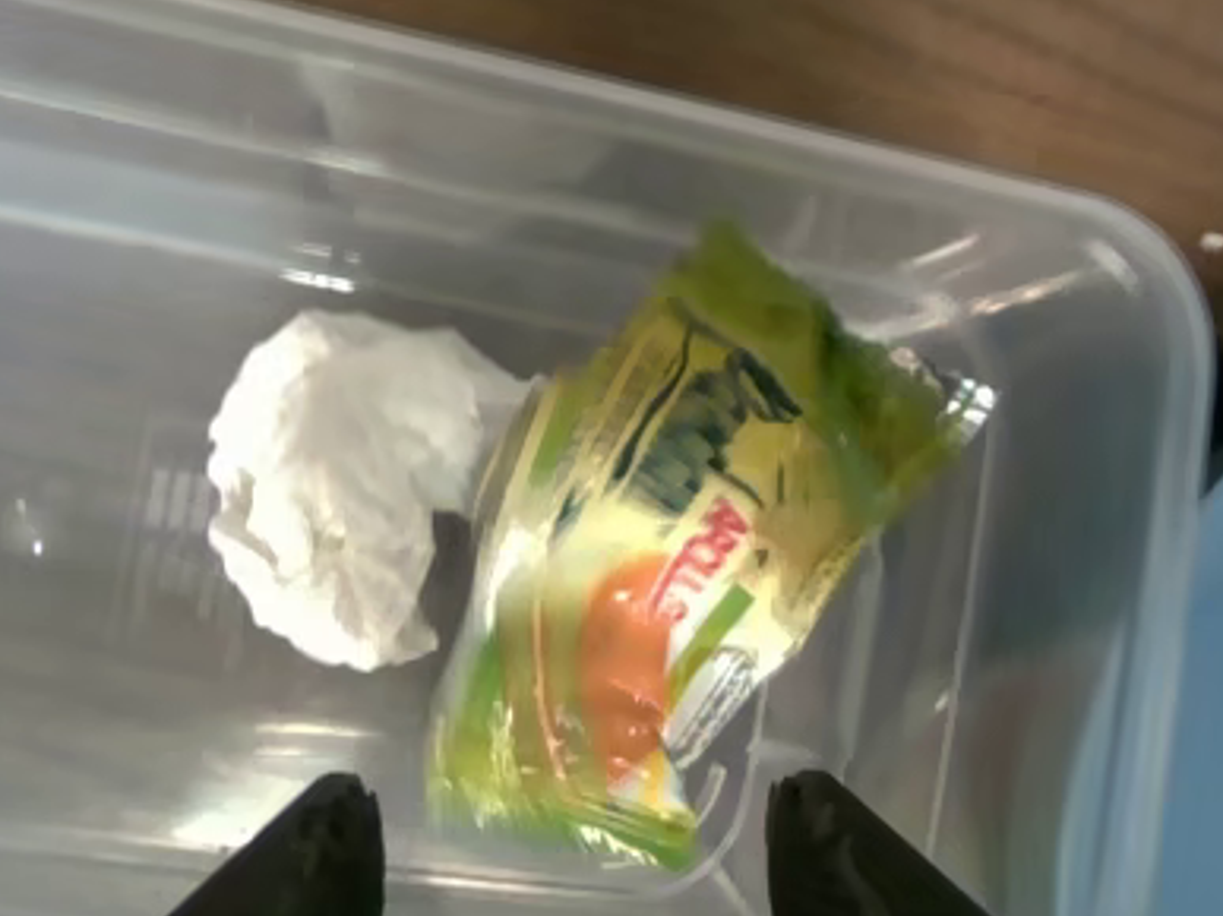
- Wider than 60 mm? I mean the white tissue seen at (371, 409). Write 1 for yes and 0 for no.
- 0
